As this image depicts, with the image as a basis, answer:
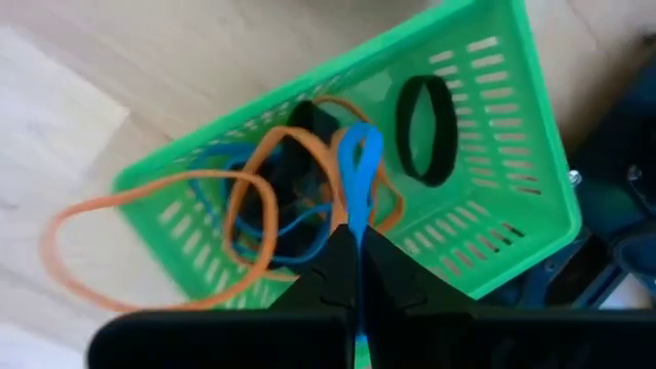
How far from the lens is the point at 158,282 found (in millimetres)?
170

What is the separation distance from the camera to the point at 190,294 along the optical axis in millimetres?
116

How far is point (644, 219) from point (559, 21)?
116 mm

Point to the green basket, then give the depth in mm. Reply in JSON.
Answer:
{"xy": [492, 133], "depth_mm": 156}

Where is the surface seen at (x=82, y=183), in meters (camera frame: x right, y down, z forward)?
(-0.112, 0.000, 0.152)

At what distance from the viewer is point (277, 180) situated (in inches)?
5.37

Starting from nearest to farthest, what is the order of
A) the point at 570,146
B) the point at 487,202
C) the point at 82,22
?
1. the point at 82,22
2. the point at 487,202
3. the point at 570,146

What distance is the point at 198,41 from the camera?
0.148 metres

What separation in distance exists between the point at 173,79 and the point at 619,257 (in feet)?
0.831

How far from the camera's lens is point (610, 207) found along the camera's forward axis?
18.6cm

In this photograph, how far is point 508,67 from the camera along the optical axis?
129 millimetres

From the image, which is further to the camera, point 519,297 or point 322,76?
point 519,297

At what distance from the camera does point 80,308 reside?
16.5 centimetres

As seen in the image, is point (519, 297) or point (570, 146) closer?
point (519, 297)

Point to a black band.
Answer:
[424, 129]

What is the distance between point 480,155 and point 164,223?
0.489 feet

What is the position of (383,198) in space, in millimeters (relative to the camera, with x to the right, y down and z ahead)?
(31, 8, 183)

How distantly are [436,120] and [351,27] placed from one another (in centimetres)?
6.3

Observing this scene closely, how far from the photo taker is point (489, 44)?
0.131 metres
